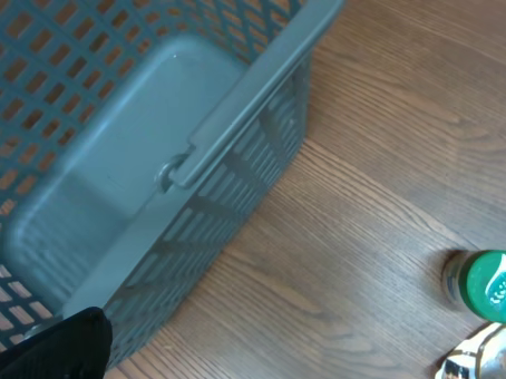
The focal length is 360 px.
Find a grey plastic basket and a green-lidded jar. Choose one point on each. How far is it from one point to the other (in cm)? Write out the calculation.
Grey plastic basket: at (126, 101), depth ≈ 44.5 cm
Green-lidded jar: at (489, 278), depth ≈ 32.3 cm
Offset across the image ≈ 43.1 cm
Depth offset = 44.5 - 32.3 = 12.2 cm
Distance = sqrt(offset across the image^2 + depth offset^2) = sqrt(43.1^2 + 12.2^2) = 44.8 cm
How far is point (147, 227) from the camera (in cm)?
18.0
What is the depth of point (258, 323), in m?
0.421
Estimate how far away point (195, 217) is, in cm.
25.9
